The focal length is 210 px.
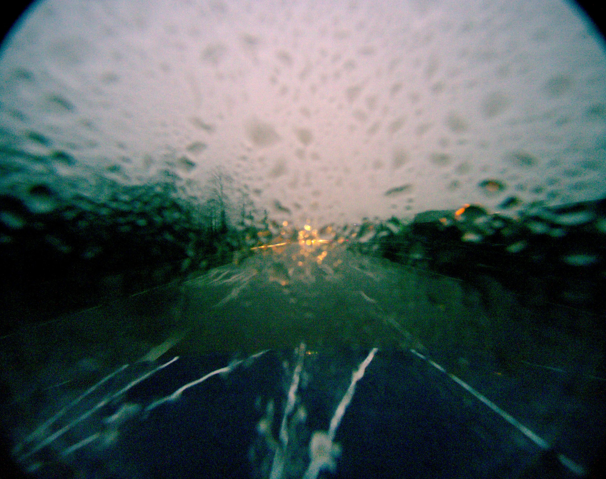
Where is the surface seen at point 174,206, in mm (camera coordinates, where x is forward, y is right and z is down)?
(12544, -7674, -2095)

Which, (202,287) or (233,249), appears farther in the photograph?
(233,249)

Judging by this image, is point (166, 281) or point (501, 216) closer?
point (166, 281)

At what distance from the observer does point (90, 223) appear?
20.3 m

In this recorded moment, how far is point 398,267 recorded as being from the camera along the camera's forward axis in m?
11.1

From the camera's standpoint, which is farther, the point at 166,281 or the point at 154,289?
the point at 166,281

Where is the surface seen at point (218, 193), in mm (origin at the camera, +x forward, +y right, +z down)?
(49593, -19992, -11328)

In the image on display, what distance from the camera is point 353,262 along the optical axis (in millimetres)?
14132

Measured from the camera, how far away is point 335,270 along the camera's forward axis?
10.8 meters

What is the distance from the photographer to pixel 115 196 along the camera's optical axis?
116ft

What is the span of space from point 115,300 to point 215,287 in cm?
293

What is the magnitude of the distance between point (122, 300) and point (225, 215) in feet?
151

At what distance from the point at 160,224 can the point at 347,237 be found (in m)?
63.2

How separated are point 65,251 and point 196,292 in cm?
674

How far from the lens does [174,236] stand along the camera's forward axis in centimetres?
1262

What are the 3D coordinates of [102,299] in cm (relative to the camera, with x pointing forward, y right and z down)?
(677, -641, 184)

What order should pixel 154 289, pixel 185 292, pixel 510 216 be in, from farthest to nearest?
pixel 510 216, pixel 154 289, pixel 185 292

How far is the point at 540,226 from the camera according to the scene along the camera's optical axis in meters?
18.8

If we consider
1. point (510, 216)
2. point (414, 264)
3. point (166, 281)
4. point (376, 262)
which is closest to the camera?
point (166, 281)

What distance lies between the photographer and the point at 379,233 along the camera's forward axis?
2419 inches

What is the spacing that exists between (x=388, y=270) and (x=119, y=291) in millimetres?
11362

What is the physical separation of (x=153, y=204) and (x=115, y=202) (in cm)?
3201

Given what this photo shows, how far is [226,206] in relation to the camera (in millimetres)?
49878
